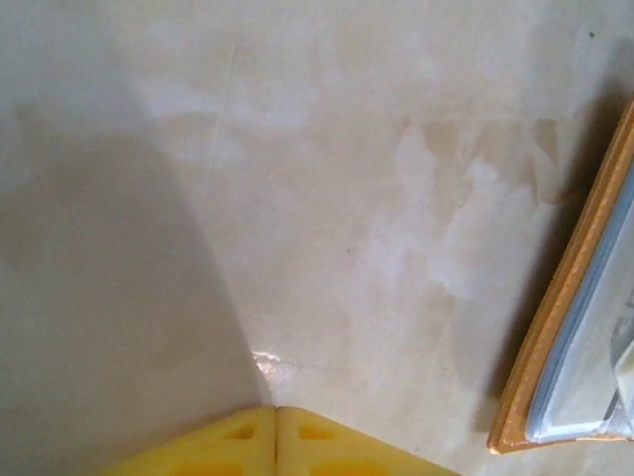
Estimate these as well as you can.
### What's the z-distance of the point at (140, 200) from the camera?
Close to 6.8 cm.

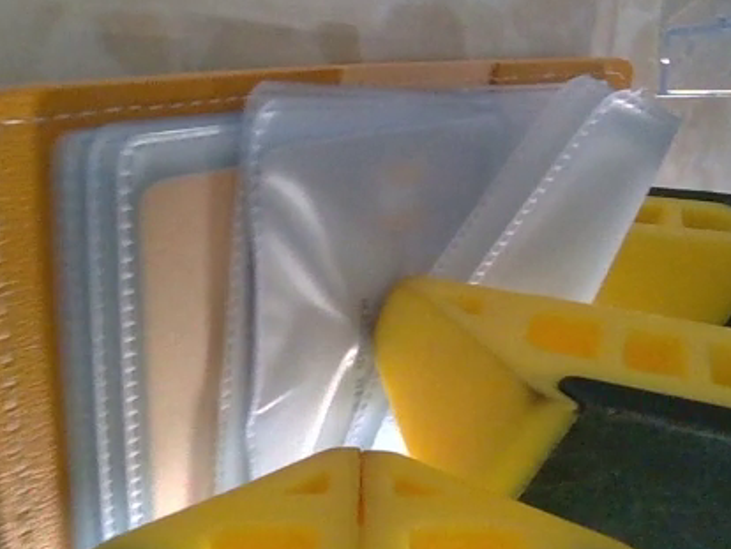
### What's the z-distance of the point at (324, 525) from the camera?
Close to 7.1 cm.

